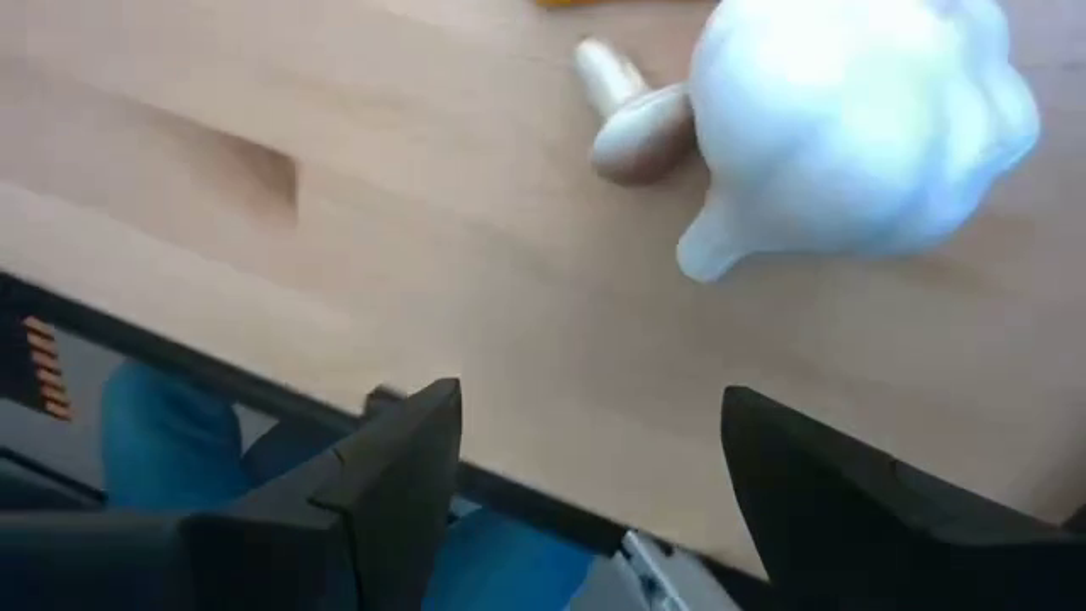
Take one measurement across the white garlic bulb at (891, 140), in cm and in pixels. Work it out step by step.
Physical size ≈ 5.8 cm
Endpoints: (698, 140), (1034, 140)
Size in pixels = 1034 − 698 = 336 px
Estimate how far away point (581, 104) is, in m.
0.140
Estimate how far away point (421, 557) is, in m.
0.082
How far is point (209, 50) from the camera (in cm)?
16.0
